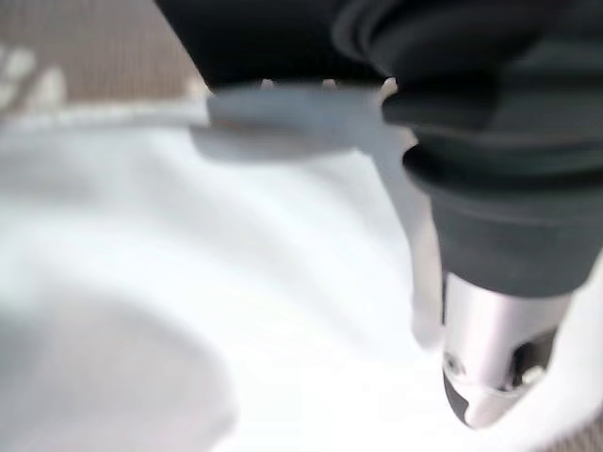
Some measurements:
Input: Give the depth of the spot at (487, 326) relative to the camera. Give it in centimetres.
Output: about 16.6 cm
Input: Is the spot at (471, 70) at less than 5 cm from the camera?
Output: no
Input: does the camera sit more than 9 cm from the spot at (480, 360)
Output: yes
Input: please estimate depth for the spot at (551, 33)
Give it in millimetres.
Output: about 88 mm
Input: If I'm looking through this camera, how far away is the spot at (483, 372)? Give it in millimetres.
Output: about 181 mm
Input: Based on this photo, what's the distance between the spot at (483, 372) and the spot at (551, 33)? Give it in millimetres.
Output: about 174 mm
